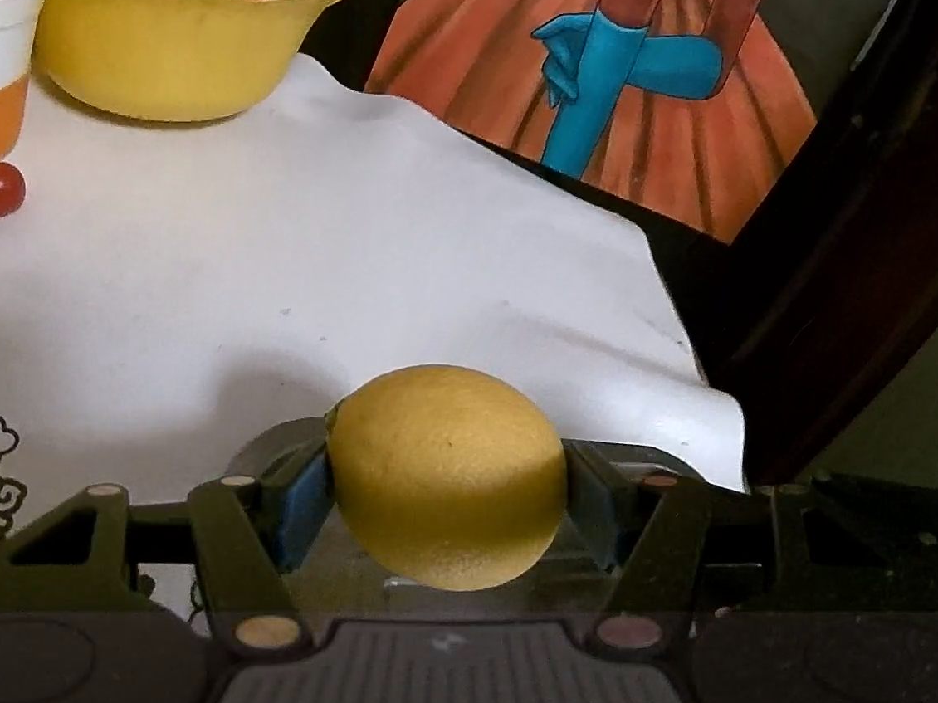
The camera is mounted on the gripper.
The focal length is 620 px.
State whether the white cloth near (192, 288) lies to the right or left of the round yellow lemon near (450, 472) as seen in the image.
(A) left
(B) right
(A)

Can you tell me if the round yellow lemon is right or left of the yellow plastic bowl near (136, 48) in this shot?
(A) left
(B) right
(B)

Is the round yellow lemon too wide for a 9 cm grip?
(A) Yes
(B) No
(B)

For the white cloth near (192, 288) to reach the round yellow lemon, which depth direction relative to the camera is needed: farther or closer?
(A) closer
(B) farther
(A)

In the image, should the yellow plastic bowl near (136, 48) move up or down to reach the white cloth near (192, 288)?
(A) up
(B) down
(B)

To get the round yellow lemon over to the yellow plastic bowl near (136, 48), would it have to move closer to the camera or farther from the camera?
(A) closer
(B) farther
(B)

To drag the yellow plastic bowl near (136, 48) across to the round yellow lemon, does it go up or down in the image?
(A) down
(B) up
(A)

